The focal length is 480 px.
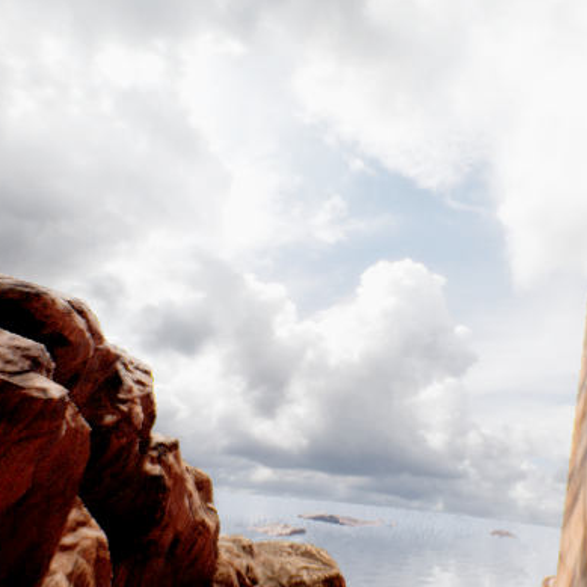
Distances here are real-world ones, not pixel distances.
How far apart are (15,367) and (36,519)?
12.8 ft

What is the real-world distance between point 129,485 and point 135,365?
550 centimetres

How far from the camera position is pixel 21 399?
873cm

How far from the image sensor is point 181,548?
1898 centimetres

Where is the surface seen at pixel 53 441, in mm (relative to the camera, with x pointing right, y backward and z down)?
(-4618, -9767, 2942)

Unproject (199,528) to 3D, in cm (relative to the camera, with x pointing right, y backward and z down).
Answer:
(-383, -2013, 996)

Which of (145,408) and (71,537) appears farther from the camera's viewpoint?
(145,408)

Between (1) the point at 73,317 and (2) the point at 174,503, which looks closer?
(1) the point at 73,317

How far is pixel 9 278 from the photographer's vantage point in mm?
13093

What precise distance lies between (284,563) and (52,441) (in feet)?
64.1

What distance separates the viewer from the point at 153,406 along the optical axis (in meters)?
19.4

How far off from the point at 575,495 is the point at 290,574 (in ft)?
73.1

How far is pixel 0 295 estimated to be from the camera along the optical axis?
12.0m

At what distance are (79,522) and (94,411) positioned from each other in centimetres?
419

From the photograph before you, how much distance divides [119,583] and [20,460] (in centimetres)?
865

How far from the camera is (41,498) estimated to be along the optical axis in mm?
11261

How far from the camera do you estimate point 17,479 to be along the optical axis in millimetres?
8712

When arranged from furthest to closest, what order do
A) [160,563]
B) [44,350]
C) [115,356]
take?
[160,563] → [115,356] → [44,350]

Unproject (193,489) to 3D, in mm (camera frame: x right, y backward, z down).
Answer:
(-4554, -22657, 9302)

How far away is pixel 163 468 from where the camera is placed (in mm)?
17918

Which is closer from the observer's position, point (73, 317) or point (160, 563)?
point (73, 317)

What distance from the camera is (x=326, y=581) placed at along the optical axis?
23.3 meters

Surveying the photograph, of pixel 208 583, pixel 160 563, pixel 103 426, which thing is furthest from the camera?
pixel 208 583
